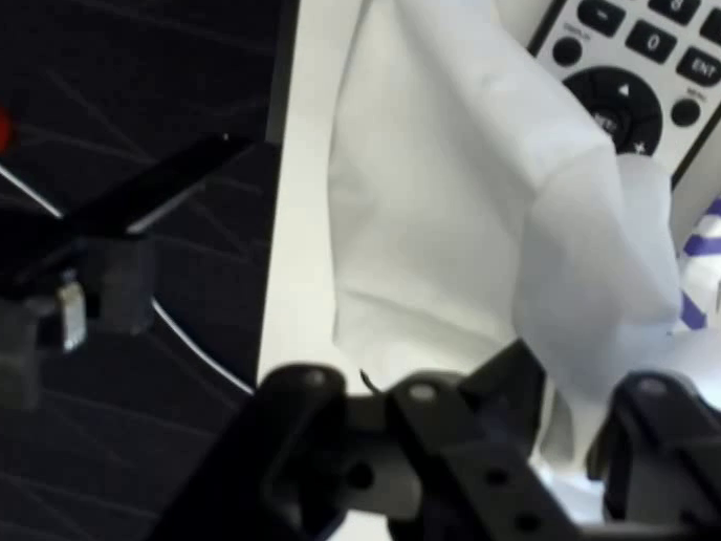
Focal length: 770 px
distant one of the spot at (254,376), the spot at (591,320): the spot at (254,376)
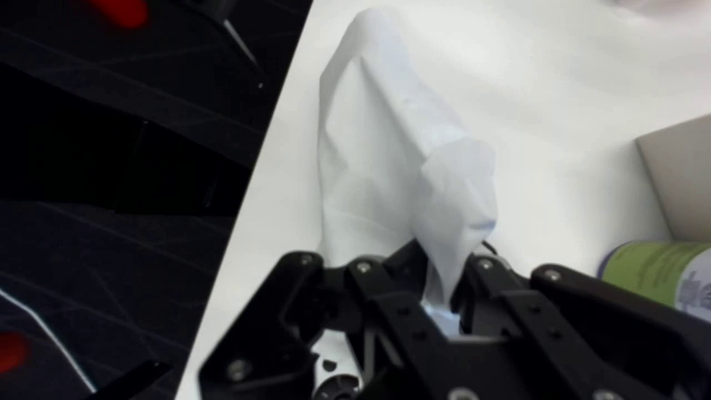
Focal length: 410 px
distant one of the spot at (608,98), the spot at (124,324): the spot at (124,324)
